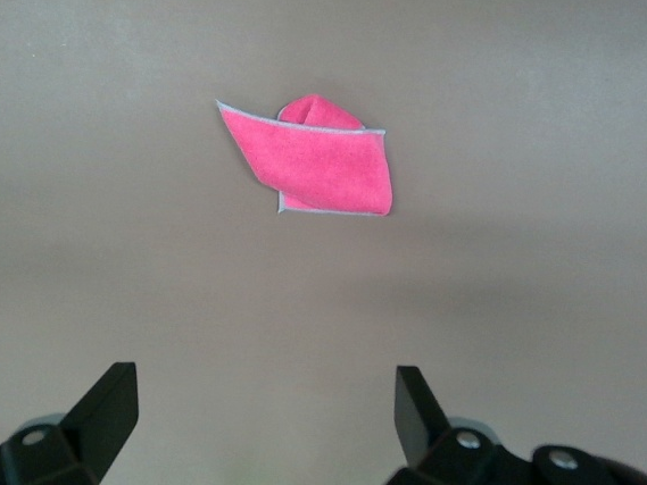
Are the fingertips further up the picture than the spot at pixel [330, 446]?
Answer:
Yes.
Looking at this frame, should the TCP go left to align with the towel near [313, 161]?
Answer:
no
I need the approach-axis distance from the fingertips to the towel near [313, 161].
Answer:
The towel near [313, 161] is 361 millimetres ahead.
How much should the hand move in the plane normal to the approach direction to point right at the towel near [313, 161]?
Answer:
Move 30 millimetres to the right and 79 millimetres up.
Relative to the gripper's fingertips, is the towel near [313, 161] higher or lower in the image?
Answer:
The towel near [313, 161] is higher in the image.
